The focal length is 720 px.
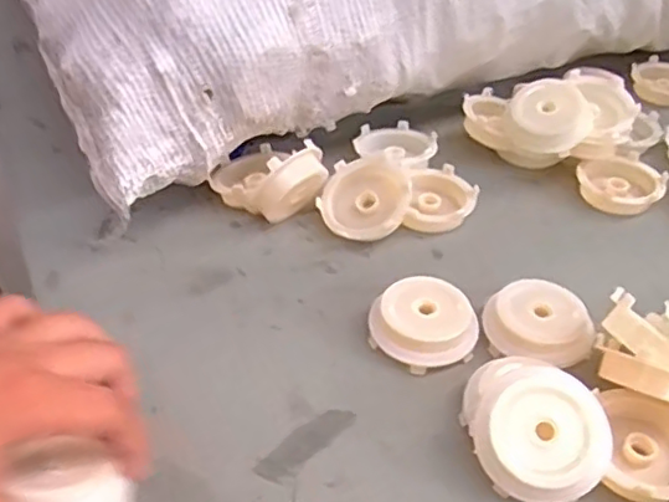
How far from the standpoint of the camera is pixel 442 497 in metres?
0.322

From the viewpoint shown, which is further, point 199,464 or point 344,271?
point 344,271

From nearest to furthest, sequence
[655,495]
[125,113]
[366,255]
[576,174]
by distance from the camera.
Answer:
[655,495]
[125,113]
[366,255]
[576,174]

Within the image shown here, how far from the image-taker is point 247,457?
0.333m

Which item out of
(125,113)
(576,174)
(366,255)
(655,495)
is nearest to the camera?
(655,495)

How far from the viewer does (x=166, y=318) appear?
15.80 inches

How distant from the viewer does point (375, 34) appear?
0.455 m

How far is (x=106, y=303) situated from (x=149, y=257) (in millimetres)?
37

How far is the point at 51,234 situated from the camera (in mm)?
455

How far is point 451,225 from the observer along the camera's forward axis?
0.460 m

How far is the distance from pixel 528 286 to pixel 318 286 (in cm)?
12.0

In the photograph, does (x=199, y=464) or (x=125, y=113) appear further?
(x=125, y=113)

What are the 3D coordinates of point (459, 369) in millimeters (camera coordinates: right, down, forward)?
(66, 63, 378)

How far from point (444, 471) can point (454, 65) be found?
30.0 cm

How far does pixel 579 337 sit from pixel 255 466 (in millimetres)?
180

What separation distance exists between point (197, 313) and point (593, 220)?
0.891ft

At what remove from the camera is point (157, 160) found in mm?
415

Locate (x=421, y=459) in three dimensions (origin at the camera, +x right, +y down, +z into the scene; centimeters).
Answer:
(4.1, 9.8, 33.7)

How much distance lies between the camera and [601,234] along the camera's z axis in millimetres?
476

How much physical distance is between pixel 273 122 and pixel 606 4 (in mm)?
276

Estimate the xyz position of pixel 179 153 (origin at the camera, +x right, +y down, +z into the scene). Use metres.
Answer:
(-0.092, -0.058, 0.424)

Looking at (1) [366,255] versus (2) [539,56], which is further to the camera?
(2) [539,56]

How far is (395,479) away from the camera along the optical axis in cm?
32.8
